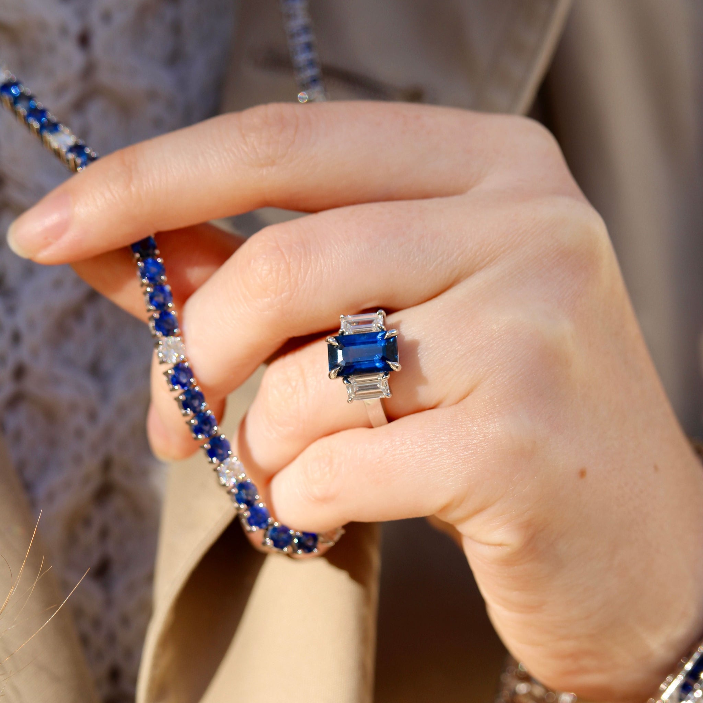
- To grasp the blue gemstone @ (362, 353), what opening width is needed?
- 7mm.
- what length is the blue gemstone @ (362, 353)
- 12mm.
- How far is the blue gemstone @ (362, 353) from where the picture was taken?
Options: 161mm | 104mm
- 161mm
